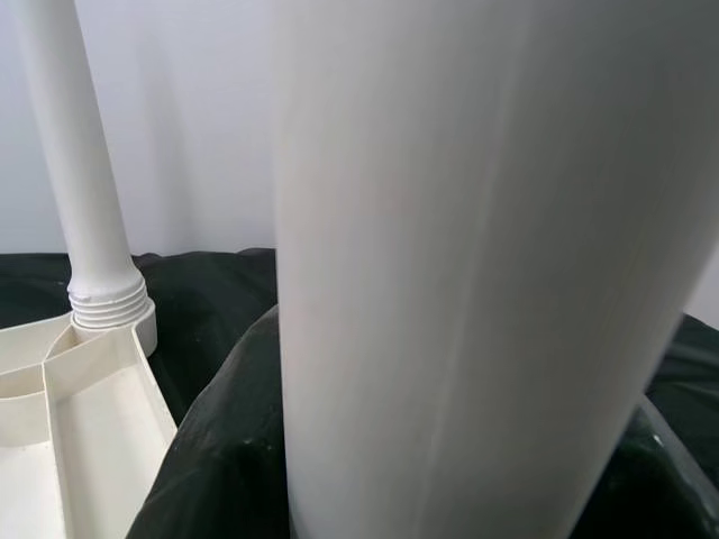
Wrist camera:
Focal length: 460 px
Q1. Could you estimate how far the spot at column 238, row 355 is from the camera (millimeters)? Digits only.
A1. 69

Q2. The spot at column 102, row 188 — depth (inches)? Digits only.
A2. 14.6

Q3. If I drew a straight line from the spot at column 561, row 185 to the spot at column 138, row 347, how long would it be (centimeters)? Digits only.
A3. 39.6

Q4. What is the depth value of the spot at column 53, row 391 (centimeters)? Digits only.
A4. 34.8

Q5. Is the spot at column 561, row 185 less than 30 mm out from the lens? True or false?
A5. false

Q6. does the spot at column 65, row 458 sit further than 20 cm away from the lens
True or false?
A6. true

